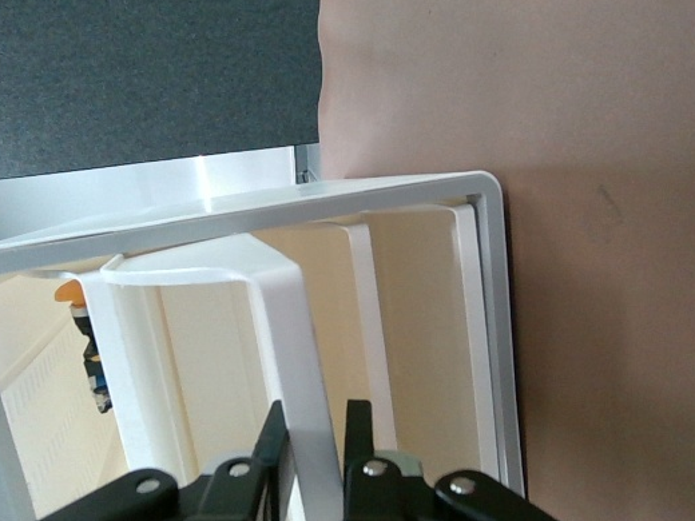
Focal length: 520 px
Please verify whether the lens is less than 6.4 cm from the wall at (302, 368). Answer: no
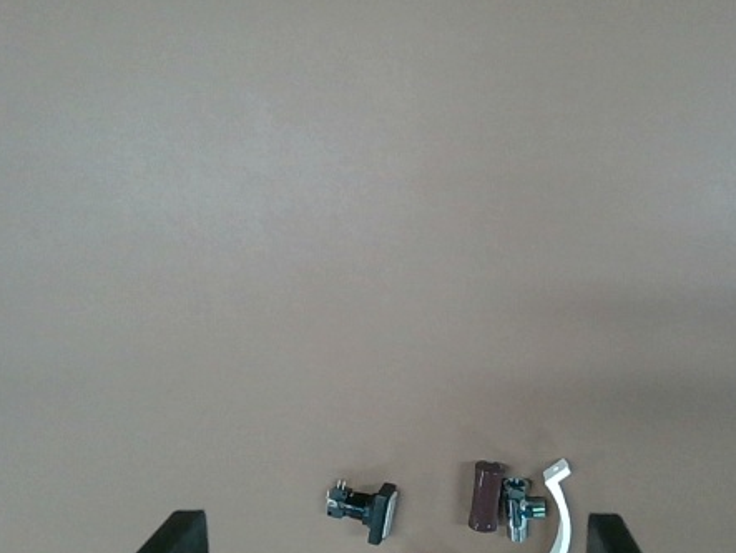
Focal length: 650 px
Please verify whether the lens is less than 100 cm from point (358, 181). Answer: yes
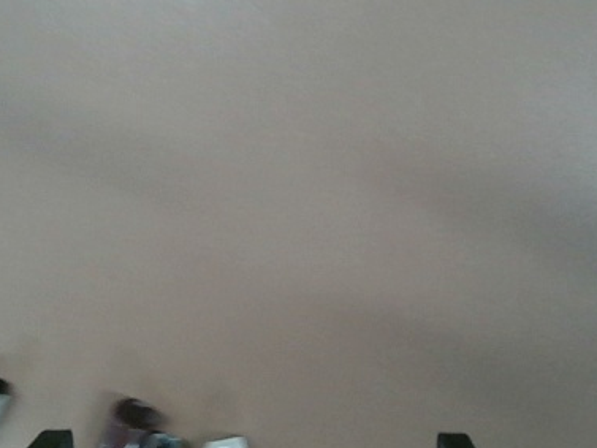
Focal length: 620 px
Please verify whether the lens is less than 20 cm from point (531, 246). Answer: no
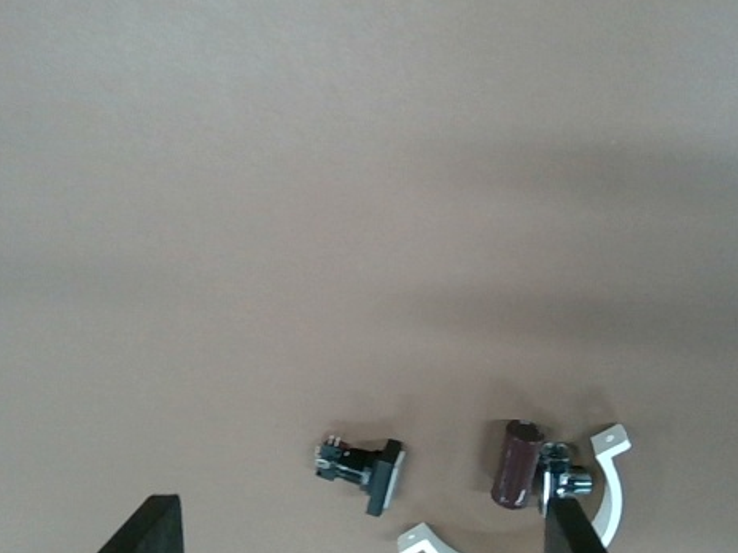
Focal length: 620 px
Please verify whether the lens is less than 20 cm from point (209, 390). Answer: no
